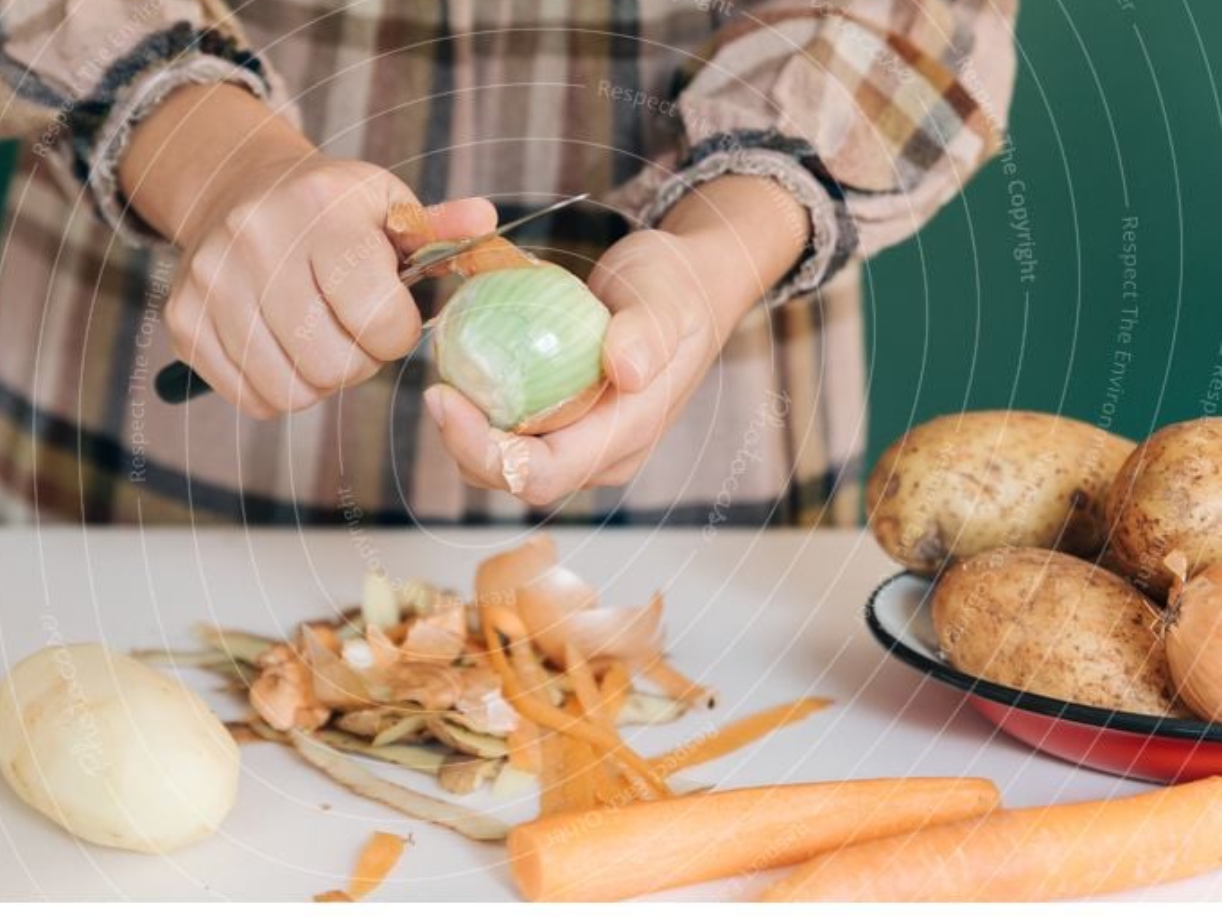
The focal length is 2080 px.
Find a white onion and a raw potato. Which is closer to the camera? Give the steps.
White onion: pixel (524, 347), depth: about 73.1 cm
Raw potato: pixel (993, 487), depth: about 83.5 cm
Compare the depths: 73.1 < 83.5
Closer: white onion
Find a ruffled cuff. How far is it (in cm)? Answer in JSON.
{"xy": [772, 167], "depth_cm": 98.3}
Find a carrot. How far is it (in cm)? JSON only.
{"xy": [724, 833], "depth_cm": 71.8}
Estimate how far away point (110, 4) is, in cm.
90.3
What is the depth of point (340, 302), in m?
0.768
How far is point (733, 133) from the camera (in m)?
0.998
